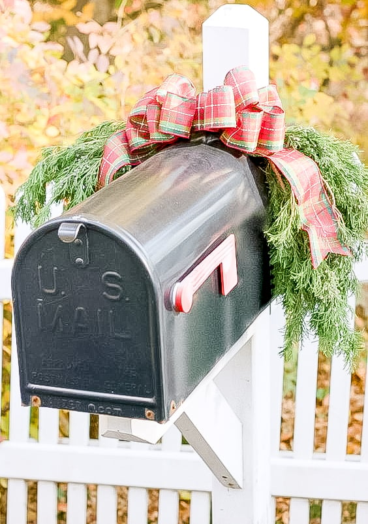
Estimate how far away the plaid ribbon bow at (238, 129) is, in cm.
199.2
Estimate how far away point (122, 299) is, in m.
1.764
